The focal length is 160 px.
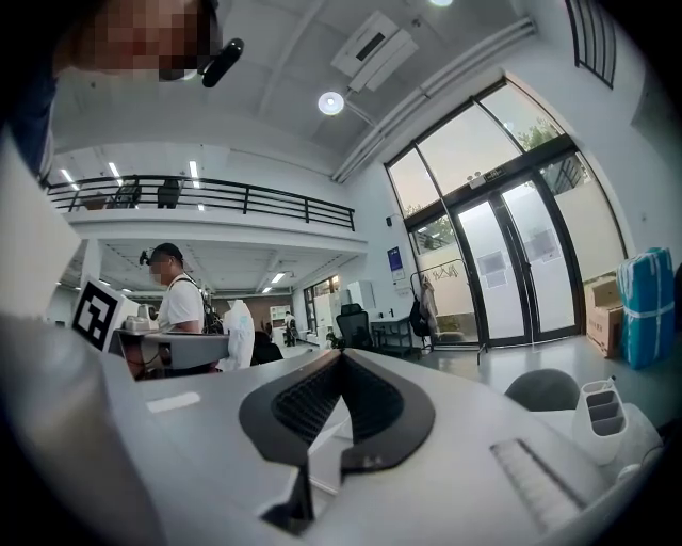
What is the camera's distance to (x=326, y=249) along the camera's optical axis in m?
3.096

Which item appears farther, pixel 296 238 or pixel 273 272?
pixel 273 272

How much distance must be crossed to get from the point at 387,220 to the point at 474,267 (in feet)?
6.117

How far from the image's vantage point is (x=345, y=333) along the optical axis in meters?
2.258

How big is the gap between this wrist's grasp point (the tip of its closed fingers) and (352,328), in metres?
2.349

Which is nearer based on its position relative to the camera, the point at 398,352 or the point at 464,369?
the point at 464,369

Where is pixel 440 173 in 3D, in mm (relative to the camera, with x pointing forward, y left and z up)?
(2460, -1781, 1807)

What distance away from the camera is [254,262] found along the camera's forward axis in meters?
3.721

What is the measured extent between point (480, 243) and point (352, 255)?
8.552ft

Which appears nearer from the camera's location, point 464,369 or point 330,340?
point 464,369

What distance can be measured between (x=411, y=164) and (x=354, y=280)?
3.026 meters

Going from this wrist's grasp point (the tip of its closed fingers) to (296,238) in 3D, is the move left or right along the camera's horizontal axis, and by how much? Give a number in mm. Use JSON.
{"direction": "left", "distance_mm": 841}

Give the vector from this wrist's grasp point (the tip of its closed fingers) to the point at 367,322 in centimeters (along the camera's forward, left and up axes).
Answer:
(230.5, -35.6, -75.1)

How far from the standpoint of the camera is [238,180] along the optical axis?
103.20 inches

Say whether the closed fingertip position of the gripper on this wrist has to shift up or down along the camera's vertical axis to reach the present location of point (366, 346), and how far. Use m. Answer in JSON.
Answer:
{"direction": "down", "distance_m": 1.074}

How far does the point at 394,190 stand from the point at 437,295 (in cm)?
240.6

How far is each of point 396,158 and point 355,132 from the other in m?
1.522

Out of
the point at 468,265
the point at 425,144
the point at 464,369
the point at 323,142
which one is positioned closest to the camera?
the point at 464,369

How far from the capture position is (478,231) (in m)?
2.054

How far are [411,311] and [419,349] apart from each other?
0.718 m

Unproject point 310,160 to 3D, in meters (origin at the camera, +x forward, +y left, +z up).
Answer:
(3.637, 0.874, 2.843)

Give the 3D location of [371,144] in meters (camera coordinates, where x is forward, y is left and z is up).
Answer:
(3.139, -0.619, 2.916)

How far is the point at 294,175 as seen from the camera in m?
3.443

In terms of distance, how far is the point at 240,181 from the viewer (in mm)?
2641

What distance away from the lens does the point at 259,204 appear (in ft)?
8.554

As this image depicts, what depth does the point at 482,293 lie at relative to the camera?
2024 mm

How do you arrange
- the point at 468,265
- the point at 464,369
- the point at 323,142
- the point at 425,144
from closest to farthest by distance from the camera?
the point at 464,369, the point at 468,265, the point at 425,144, the point at 323,142
